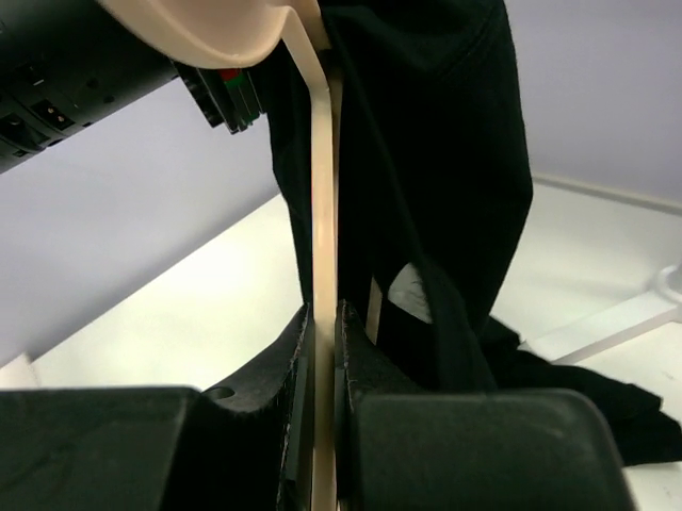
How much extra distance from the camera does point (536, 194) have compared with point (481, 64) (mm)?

464

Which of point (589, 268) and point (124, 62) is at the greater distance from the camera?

point (589, 268)

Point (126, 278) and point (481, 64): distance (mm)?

669

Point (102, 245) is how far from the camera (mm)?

634

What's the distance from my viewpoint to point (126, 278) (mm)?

676

